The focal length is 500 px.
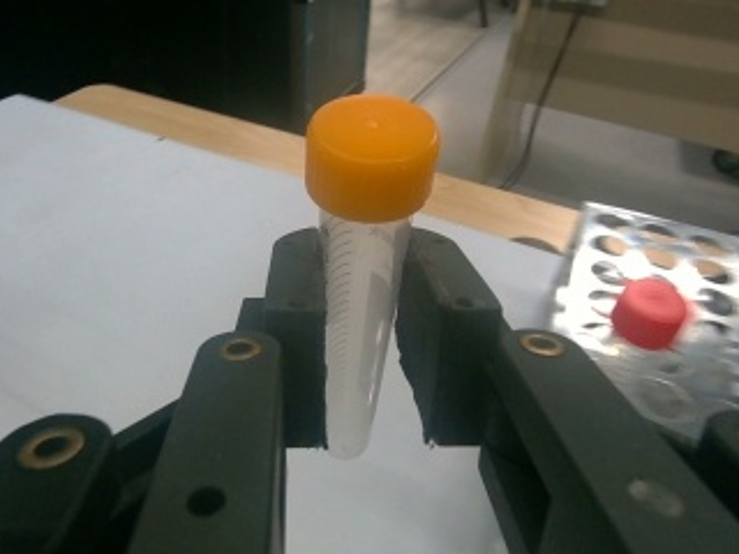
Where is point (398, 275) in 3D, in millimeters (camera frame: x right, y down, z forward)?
(5, 0, 88)

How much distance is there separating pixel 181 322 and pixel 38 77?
1.000m

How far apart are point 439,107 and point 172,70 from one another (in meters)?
1.197

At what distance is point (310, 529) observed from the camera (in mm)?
221

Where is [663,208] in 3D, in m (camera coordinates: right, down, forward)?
(0.963, -0.224, 1.734)

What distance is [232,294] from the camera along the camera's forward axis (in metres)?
0.322

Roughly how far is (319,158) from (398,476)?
209 mm

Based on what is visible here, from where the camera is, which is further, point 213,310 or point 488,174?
point 488,174

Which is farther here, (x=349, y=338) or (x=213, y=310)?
(x=213, y=310)

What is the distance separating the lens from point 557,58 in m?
1.309

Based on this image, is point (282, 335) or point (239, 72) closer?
point (282, 335)

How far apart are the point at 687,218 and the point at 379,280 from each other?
75.68 inches

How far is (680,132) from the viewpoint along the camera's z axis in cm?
135.5

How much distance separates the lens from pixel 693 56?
123.1 centimetres

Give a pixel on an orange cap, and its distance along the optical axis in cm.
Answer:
(368, 158), 6.6 cm

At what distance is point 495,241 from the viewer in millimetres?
390

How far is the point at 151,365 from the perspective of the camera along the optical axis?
276 mm

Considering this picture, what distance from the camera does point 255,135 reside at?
525 mm
